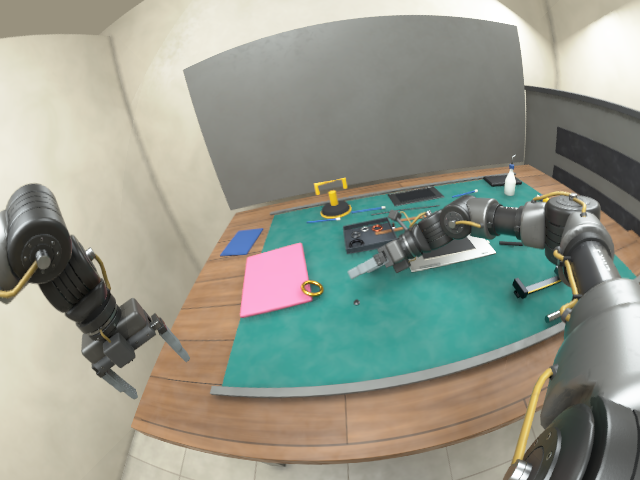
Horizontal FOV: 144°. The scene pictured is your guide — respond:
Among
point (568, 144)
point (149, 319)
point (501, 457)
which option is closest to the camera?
point (149, 319)

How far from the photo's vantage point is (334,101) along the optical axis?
3.401ft

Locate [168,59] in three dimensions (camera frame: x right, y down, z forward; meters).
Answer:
(-1.028, -1.224, 1.202)

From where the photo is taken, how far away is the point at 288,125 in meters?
1.10

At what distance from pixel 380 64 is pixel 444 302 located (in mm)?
1015

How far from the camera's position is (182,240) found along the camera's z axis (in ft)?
6.52

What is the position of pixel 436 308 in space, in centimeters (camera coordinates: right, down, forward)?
(26.6, 15.6, 52.4)

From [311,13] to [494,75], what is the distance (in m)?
1.10

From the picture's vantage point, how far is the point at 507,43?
0.77m

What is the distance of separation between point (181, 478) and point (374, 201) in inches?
65.19

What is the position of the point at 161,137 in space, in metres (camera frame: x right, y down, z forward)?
(-1.161, -0.751, 1.509)

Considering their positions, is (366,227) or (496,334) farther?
(366,227)

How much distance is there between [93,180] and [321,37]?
1.49 meters

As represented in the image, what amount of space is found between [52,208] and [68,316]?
0.14 metres

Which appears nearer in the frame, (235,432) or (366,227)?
(235,432)

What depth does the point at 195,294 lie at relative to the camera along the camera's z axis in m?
0.78

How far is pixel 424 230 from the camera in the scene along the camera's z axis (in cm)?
52.5

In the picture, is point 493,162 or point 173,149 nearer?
point 493,162

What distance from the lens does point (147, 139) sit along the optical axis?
1507 mm

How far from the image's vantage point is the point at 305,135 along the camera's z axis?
1127mm

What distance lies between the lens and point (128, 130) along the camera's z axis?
1.38 meters

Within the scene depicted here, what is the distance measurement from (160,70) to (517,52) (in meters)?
2.20

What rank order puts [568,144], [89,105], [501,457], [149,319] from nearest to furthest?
1. [149,319]
2. [501,457]
3. [568,144]
4. [89,105]
